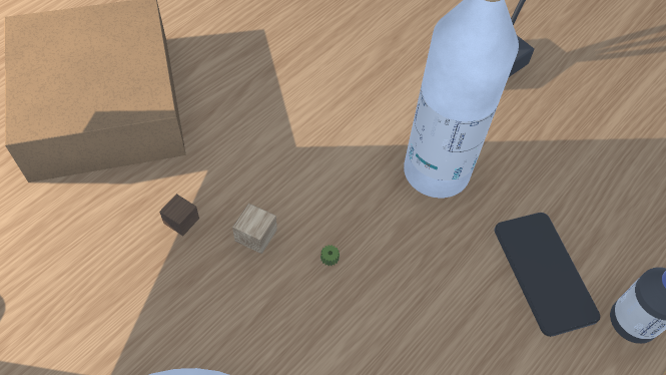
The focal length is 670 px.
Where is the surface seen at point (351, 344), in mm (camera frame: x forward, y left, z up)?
(748, -20, -175)

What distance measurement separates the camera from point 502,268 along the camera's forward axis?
2.647ft

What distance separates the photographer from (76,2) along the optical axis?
3.357ft

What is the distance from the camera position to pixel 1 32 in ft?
3.228

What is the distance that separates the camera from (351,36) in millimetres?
1007

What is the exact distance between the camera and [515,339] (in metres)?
0.758

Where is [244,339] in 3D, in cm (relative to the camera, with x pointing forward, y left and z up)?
(74.7, 9.8, -16.9)

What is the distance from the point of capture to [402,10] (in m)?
1.042

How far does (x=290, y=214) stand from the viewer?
837 millimetres

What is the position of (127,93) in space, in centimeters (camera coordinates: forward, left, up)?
(83.0, 25.0, 11.4)

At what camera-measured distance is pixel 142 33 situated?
34.87 inches

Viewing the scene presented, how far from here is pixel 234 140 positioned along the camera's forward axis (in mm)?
895
